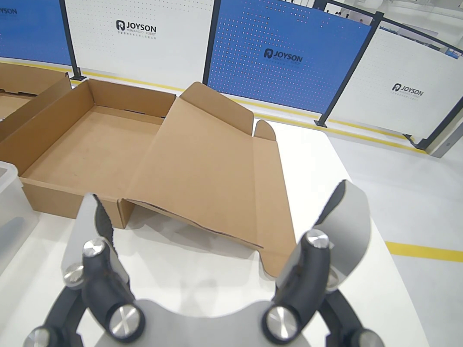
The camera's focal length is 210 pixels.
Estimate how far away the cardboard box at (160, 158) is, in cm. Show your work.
Physical size ≈ 48.2 cm
Opposite edges: (26, 121), (286, 193)
Size in the image = sqrt((286 - 26)^2 + (193 - 121)^2) = 270 px
Depth = focal length * physical size / size in the image = 210 * 48.2 / 270 = 37.5 cm
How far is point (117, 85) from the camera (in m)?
0.470
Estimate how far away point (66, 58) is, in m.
2.286
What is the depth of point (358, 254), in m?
0.077
